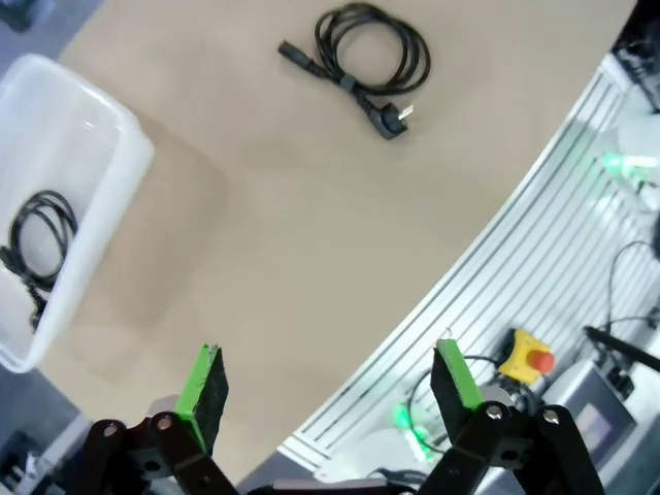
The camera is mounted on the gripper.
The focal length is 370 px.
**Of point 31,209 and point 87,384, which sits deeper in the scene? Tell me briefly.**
Farther: point 87,384

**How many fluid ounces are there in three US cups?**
Three US cups hold 24 US fluid ounces.

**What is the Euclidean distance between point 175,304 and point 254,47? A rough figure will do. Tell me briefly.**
Somewhere around 325 millimeters.

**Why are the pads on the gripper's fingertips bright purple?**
They aren't purple; the fingertips have bright green on them.

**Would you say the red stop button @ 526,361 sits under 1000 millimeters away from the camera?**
yep

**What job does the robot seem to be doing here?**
It seems to be moving coiled power cords between the table and the plastic bin.

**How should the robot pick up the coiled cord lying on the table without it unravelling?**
Grip the bundled coil gently

